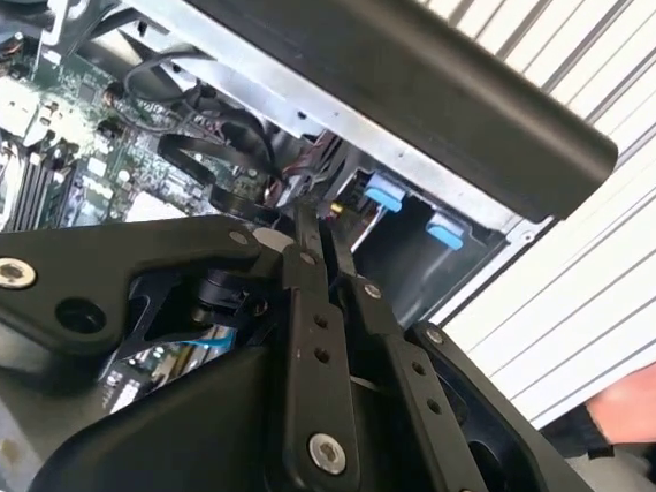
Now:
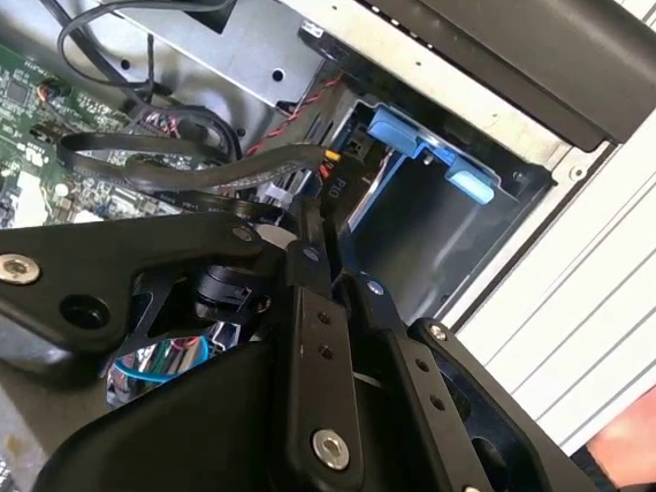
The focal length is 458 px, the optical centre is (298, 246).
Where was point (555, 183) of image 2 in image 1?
[508, 243]
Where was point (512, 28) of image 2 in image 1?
[476, 133]
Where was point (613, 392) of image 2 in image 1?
[604, 368]
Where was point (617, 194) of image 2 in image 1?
[622, 199]
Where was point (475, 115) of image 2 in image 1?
[445, 193]
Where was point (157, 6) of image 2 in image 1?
[203, 58]
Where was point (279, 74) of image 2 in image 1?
[303, 114]
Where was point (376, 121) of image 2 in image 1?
[371, 186]
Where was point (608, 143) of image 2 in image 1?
[552, 218]
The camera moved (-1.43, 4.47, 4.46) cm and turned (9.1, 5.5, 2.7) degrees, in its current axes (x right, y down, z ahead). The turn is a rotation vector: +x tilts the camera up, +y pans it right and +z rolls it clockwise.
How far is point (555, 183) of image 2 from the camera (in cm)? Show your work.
In image 1: (508, 243)
Lens distortion: small
Corrected for the turn = (508, 243) rotated by (-9.1, -5.5, -2.7) degrees = (460, 306)
Disparity in y = 306 - 183 = 123 px
Pixels from centre = 306 - 246 = 60 px
Depth = (focal length · move down - pixels from centre · move ahead) / disparity = (458 · 4.47 - 60 · 4.46) / 123 = (2047.26 - 267.6) / 123 = 1779.66 / 123 = 14.5 cm
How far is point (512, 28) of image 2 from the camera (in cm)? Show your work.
In image 1: (476, 133)
Lens distortion: small
Corrected for the turn = (476, 133) rotated by (-9.1, -5.5, -2.7) degrees = (420, 203)
Disparity in y = 203 - 28 = 175 px
Pixels from centre = 203 - 246 = -43 px
Depth = (focal length · move down - pixels from centre · move ahead) / disparity = (458 · 4.47 - (-43) · 4.46) / 175 = (2047.26 - (-191.78)) / 175 = 2239.04 / 175 = 12.8 cm
